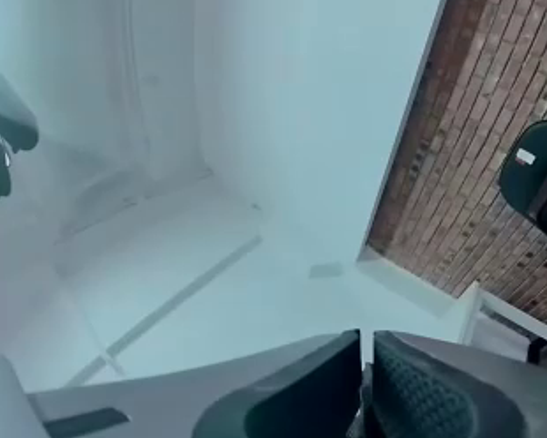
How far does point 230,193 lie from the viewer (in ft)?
7.539

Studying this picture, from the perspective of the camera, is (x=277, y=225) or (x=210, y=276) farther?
(x=277, y=225)

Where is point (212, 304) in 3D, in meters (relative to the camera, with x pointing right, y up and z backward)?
(-0.364, -0.490, -1.582)

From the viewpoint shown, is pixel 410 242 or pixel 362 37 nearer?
pixel 362 37

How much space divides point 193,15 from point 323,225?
1756 mm

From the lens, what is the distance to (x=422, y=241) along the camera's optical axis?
1359 millimetres

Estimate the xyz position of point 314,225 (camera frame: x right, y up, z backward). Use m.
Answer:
(0.272, -0.043, -1.778)

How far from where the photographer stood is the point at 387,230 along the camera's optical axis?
5.000ft

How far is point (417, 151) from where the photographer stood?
1122 mm

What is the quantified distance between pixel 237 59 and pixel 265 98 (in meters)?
0.336

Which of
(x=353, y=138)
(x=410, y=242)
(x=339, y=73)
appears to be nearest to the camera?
(x=339, y=73)

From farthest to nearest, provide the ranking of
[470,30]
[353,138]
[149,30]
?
1. [149,30]
2. [353,138]
3. [470,30]

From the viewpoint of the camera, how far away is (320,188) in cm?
155.5

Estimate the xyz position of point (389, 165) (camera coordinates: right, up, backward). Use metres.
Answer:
(0.537, 0.258, -1.159)

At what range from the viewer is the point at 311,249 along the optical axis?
1.813 m

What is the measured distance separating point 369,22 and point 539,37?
0.669 metres

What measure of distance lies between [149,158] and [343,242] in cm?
165.2

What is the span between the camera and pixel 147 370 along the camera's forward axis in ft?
4.344

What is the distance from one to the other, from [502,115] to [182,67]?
2.094m

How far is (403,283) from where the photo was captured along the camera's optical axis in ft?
4.987

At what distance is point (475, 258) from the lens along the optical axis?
1.137 meters

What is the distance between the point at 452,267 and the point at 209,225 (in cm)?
168.3
